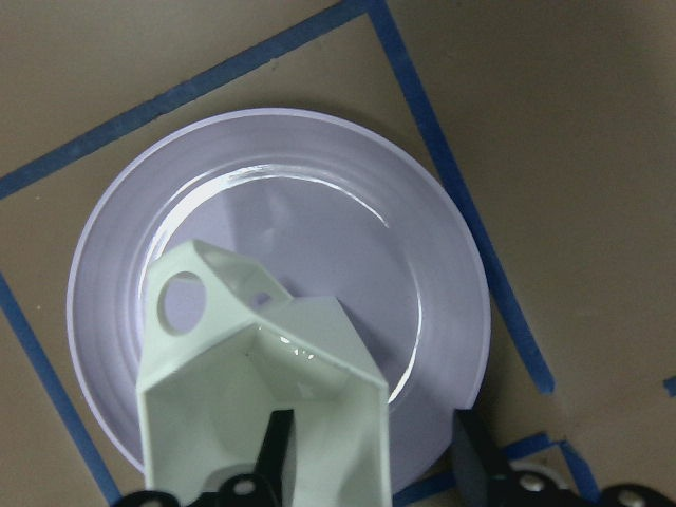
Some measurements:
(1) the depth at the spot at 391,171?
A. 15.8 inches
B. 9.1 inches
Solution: B
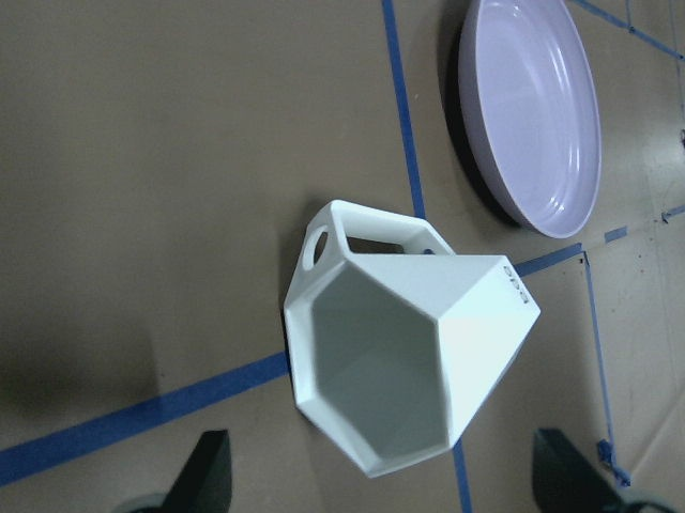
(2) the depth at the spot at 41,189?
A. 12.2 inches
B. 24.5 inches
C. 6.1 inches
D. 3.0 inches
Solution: C
